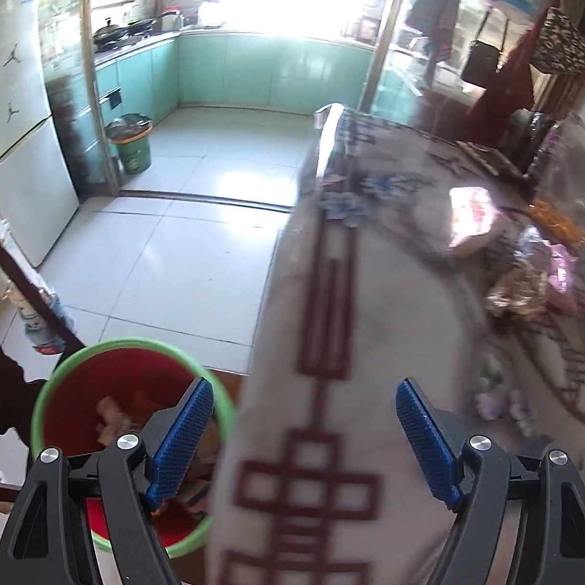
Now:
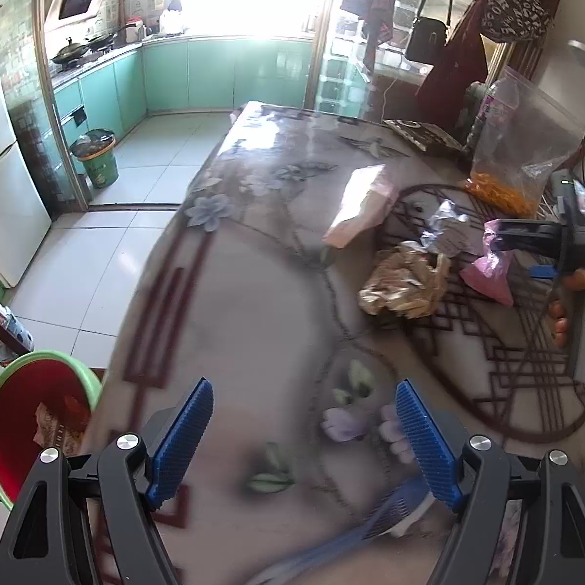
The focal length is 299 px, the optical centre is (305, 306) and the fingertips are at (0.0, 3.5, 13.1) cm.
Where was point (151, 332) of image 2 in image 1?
[321, 322]
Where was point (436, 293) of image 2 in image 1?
[542, 303]
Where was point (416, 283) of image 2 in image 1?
[535, 294]
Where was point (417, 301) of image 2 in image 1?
[538, 309]
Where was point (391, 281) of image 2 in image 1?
[517, 290]
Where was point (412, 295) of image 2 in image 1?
[533, 303]
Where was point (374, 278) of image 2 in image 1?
[500, 286]
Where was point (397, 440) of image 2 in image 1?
[521, 418]
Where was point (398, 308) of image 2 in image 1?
[523, 313]
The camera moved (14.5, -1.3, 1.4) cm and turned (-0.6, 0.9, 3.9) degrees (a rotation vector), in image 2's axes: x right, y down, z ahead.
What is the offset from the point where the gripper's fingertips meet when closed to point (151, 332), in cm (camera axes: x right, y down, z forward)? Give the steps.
Same point in image 1: (321, 322)
Lens distortion: too large to triangulate
Estimated depth ≈ 23.7 cm
Right of the camera ≈ -13.5 cm
Down from the camera ≈ 2.3 cm
Offset = (right, down, depth) - fingertips = (-13.5, 2.3, 23.7) - (0.0, 3.5, 13.1) = (-13.5, -1.2, 10.6) cm
Between the fingers? no
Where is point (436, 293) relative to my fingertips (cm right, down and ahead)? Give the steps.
Same point in image 1: (542, 303)
Lens distortion: too large to triangulate
Estimated depth ≈ 24.6 cm
Right of the camera ≈ 11.6 cm
Down from the camera ≈ -1.2 cm
Offset = (right, down, depth) - fingertips = (11.6, -1.2, 24.6) - (0.0, 3.5, 13.1) = (11.6, -4.7, 11.5) cm
Between the fingers? no
